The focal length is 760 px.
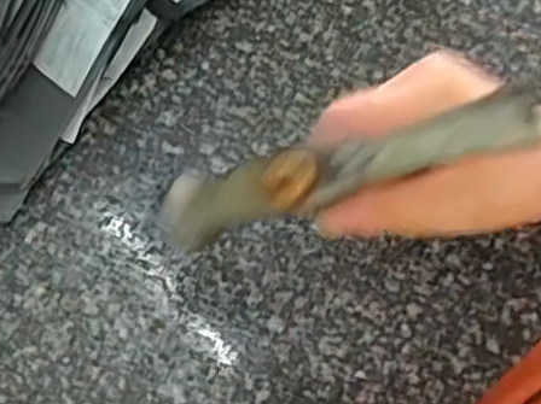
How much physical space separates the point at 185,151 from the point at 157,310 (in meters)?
0.09

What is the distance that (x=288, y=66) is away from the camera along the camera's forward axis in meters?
0.42

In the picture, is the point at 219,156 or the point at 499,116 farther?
the point at 219,156

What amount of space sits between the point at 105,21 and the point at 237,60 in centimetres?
8.7

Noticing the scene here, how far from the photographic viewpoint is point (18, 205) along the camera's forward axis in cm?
38.8

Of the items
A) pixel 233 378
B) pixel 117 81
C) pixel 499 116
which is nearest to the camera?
pixel 499 116

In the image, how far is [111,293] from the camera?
15.04 inches

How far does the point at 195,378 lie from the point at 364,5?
231mm

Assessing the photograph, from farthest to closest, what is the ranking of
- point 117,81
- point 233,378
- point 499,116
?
1. point 117,81
2. point 233,378
3. point 499,116

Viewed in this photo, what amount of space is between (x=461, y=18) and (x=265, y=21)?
113mm

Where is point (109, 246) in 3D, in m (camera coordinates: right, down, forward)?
(-0.084, 0.023, 0.389)

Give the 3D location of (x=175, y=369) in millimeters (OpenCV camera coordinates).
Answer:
(-47, 83, 371)

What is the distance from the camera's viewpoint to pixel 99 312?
378 millimetres

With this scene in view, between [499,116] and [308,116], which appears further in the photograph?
[308,116]

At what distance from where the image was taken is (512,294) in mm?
391

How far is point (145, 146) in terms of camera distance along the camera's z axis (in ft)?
1.33

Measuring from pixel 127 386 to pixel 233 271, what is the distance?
0.254 feet

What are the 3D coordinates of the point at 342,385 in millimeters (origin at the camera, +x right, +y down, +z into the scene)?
(35, 91, 374)

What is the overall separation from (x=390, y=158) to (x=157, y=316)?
0.17m

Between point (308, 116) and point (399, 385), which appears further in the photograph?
point (308, 116)

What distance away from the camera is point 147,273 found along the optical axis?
0.39 meters

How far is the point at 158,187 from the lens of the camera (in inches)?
15.77

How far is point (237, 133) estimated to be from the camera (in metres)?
0.41
